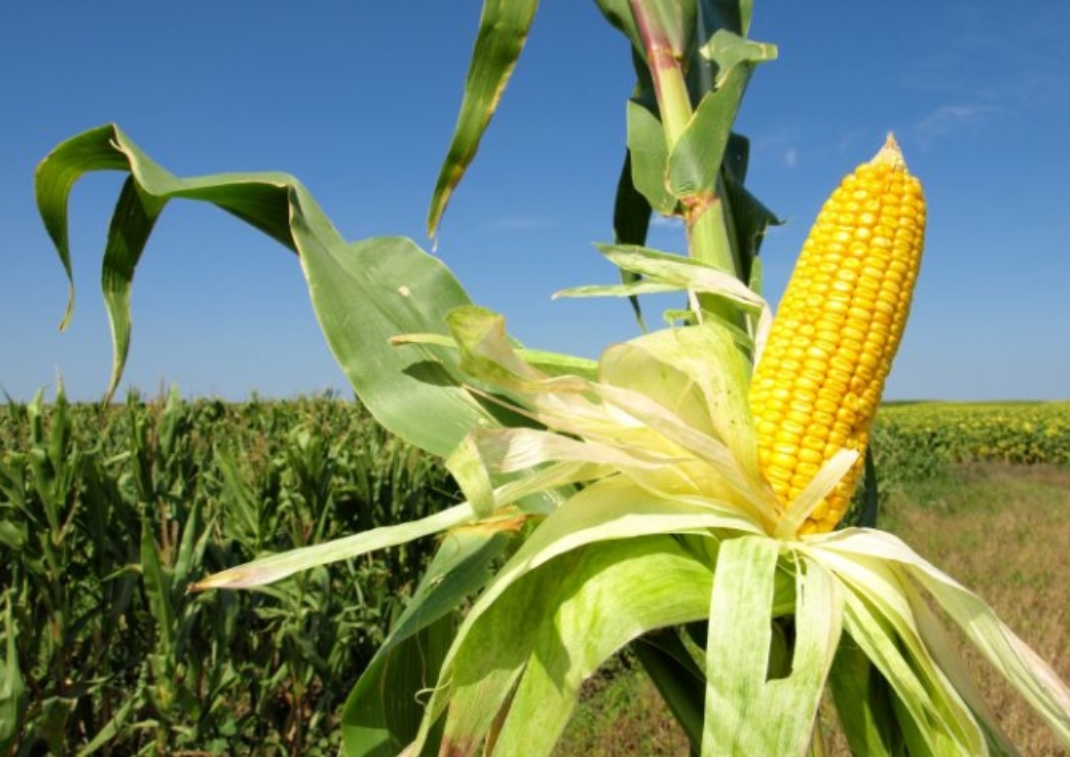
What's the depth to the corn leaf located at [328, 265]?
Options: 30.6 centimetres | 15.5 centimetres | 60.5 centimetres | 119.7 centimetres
60.5 centimetres
